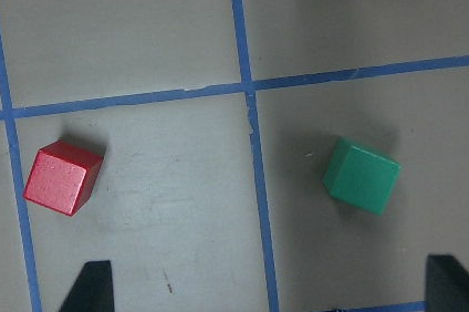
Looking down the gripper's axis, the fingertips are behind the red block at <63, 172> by 0.29 metres.
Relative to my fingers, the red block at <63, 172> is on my left.
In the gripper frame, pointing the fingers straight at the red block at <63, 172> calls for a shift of 0.16 metres left and 0.05 metres down.
